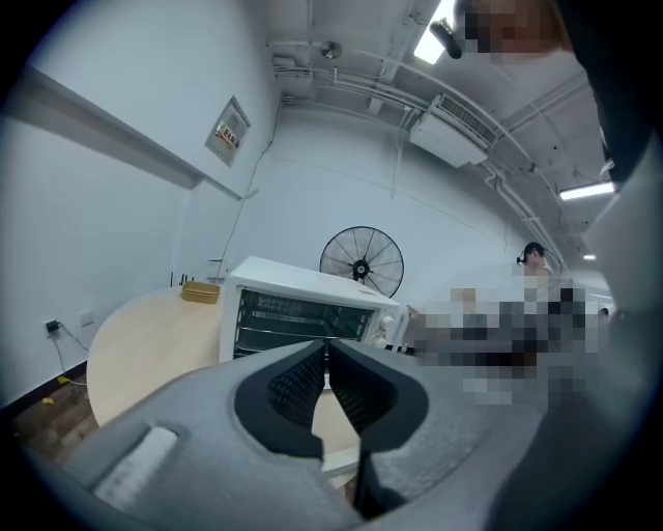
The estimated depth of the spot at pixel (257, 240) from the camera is 179.1 cm.
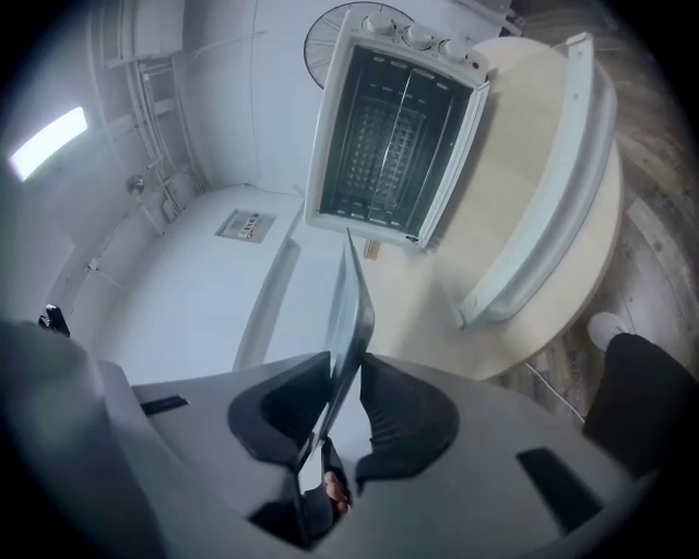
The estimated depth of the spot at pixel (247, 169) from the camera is 169.2 cm.
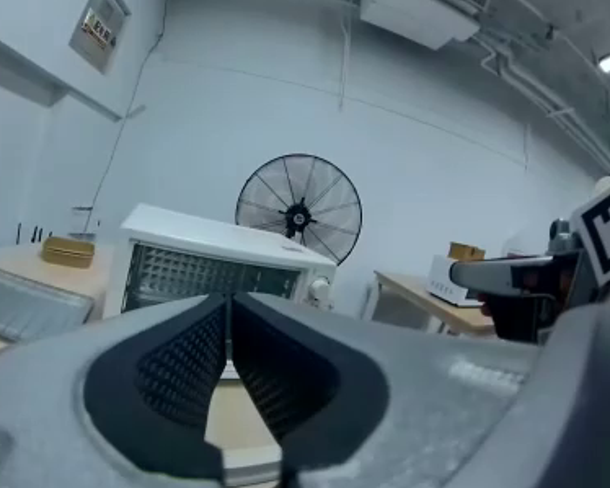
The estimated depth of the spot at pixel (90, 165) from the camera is 131.2 cm.
